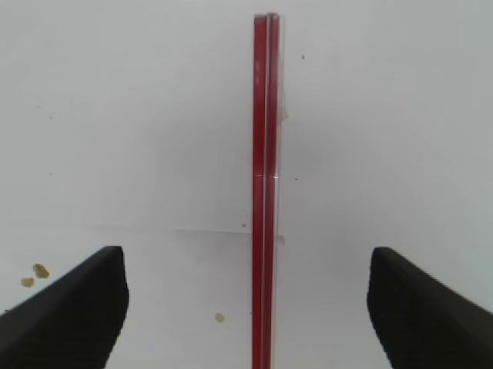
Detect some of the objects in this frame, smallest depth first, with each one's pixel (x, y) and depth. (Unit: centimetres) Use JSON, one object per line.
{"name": "red stick", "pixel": [272, 117], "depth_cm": 16.9}
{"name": "small brown crumb", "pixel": [40, 270], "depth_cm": 19.4}
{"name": "small brown crumb", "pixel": [27, 282], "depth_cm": 19.7}

